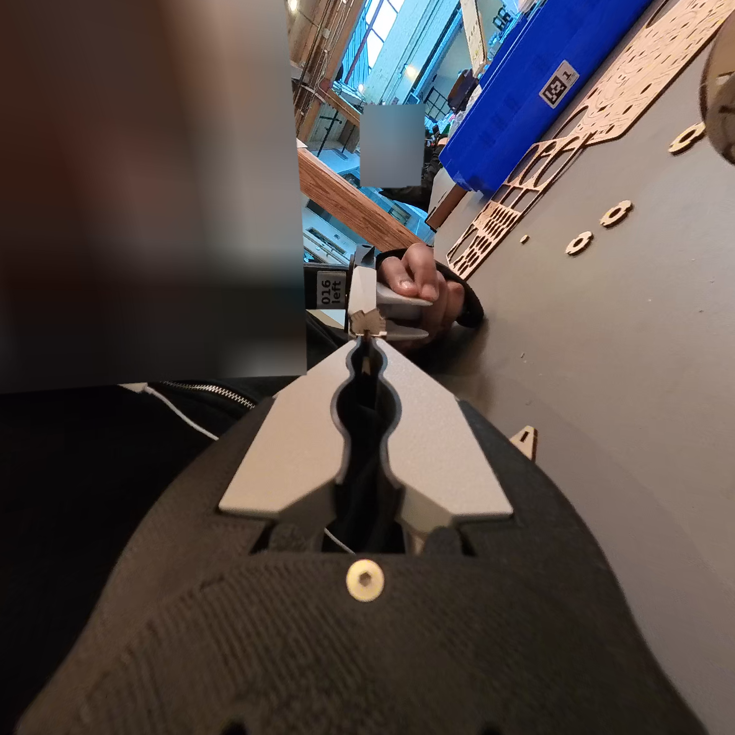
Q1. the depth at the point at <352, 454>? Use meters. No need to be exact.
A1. 0.29 meters.

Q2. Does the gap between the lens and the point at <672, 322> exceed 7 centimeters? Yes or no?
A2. Yes.

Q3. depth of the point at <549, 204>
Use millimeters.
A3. 297 millimeters.

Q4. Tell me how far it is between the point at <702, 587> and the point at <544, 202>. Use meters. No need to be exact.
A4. 0.33 meters.

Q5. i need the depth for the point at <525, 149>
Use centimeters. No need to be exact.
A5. 45 centimeters.

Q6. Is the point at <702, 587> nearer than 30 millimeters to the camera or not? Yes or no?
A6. No.

